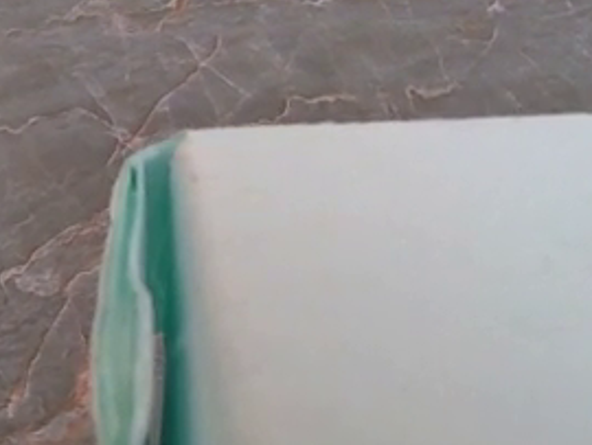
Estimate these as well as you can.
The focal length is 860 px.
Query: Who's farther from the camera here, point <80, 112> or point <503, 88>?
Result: point <503, 88>
